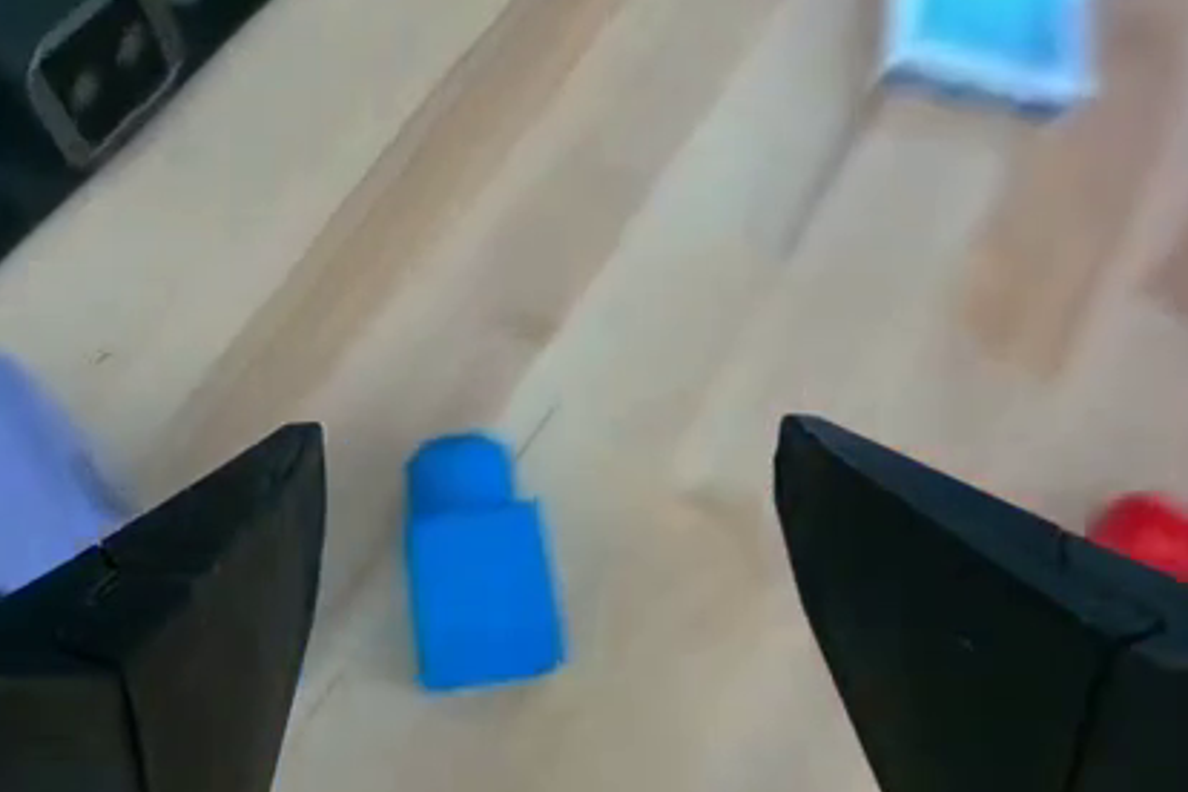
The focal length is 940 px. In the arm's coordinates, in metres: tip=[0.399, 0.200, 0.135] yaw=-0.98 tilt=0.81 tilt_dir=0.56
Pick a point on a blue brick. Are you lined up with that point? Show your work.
Blue brick: at (486, 563)
Spot straight below the gripper: (512, 616)
Gap right in the image ≈ -0.007 m
Gap up in the image ≈ 0.012 m
Image right, in the arm's axes = (cos(yaw), sin(yaw)) = (cos(-0.98), sin(-0.98)) = (0.557, -0.830)
Image up, in the arm's axes = (-sin(yaw), cos(yaw)) = (0.830, 0.557)
Move = gap right × image right + gap up × image up = -0.007 × (0.557, -0.830) + 0.012 × (0.830, 0.557) = (0.006, 0.012) m
New position = tip + move = (0.399, 0.200) + (0.006, 0.012) = (0.405, 0.212) m
Length of the move = √(0.006² + 0.012²) = 0.013 m
Lined up (within 0.02 m)? 0.013 < 0.02, so yes
